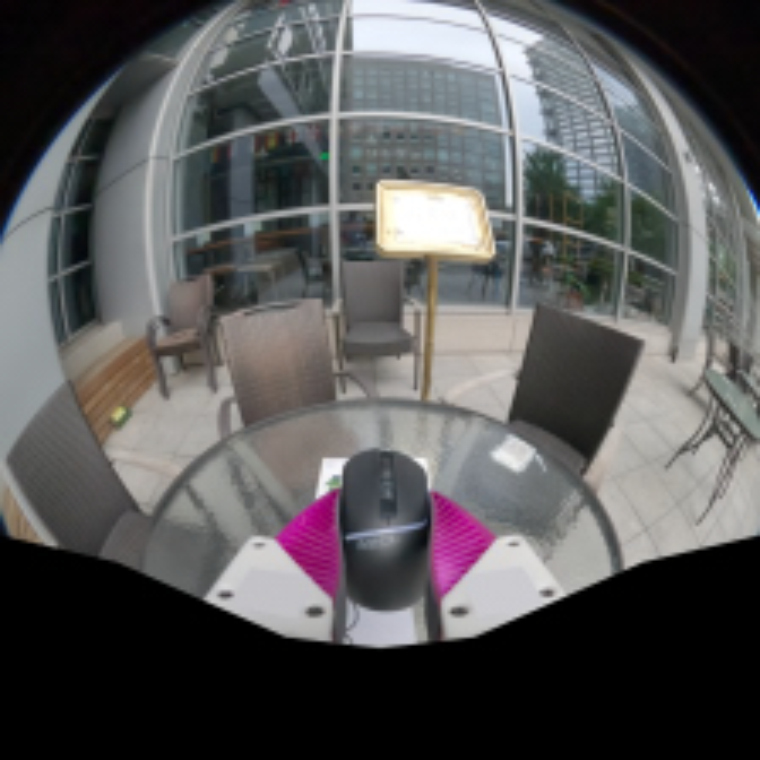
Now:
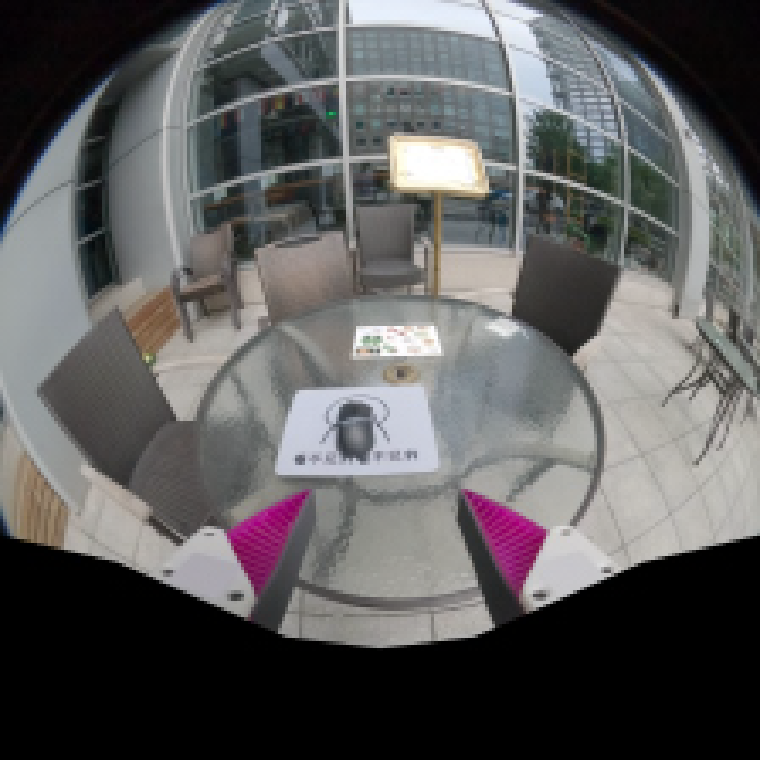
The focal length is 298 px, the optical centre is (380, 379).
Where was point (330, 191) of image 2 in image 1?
[320, 240]
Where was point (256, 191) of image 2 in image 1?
[241, 238]
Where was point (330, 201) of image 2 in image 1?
[320, 251]
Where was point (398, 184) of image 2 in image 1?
[385, 246]
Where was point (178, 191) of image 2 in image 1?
[160, 231]
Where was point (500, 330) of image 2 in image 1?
[510, 460]
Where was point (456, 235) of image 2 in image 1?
[448, 290]
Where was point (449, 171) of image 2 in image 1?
[448, 228]
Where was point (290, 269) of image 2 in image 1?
[259, 343]
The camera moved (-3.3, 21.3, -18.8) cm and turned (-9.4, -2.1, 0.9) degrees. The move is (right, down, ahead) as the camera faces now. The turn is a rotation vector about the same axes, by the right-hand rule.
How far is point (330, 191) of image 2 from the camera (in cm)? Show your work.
In image 1: (320, 240)
Lens distortion: too large to triangulate
Estimated depth ~ 258.2 cm
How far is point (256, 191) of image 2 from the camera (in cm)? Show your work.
In image 1: (241, 238)
Lens distortion: too large to triangulate
Estimated depth ~ 251.2 cm
